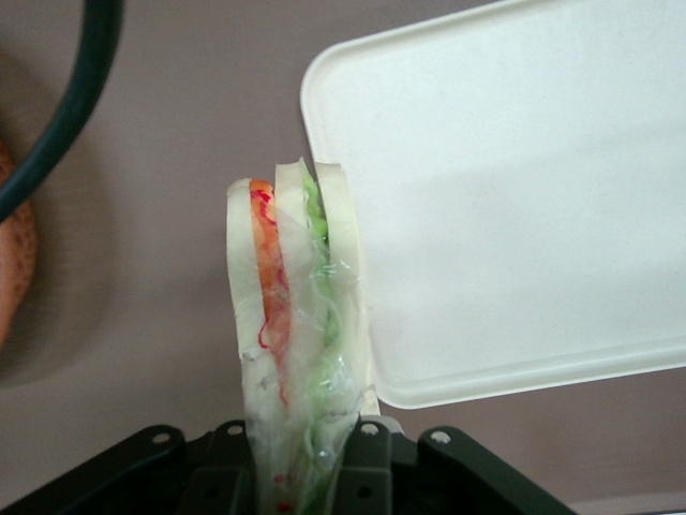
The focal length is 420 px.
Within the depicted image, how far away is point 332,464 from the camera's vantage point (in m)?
0.106

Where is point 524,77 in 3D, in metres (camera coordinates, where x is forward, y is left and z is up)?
(0.271, -0.117, 0.122)

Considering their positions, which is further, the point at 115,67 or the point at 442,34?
the point at 115,67

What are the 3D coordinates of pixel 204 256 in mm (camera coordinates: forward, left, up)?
(319, 109, 5)

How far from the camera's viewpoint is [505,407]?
0.331m

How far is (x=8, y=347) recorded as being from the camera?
0.349 m

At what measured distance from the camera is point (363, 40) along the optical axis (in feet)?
0.893

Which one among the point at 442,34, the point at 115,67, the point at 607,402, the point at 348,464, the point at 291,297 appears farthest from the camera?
the point at 607,402

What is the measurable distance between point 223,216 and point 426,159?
153 mm

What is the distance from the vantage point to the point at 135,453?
0.341 feet

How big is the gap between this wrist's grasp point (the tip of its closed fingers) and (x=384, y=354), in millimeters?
167

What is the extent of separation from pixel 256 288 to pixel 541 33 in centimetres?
25.4

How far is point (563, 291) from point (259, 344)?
0.837 feet

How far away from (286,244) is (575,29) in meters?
0.250

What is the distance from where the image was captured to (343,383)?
0.399ft

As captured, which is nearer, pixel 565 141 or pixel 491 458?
pixel 491 458

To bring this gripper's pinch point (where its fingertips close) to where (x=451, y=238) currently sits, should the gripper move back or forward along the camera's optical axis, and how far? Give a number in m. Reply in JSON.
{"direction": "forward", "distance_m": 0.137}

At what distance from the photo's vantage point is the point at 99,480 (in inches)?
3.74

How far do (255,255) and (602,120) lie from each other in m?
0.259

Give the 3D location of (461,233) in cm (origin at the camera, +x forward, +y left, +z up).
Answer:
(29.9, -8.3, 2.1)

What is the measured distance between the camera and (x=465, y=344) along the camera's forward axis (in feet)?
1.046

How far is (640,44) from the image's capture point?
262 mm

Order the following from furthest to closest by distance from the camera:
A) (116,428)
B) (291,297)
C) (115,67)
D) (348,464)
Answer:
(116,428), (115,67), (291,297), (348,464)

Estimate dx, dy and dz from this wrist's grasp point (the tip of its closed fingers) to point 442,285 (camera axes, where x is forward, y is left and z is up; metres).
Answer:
(0.145, -0.084, 0.035)

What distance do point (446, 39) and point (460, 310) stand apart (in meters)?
0.188

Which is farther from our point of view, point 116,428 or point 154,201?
point 116,428

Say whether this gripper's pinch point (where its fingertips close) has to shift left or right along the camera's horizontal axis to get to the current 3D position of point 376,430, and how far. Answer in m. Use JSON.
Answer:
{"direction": "right", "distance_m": 0.021}
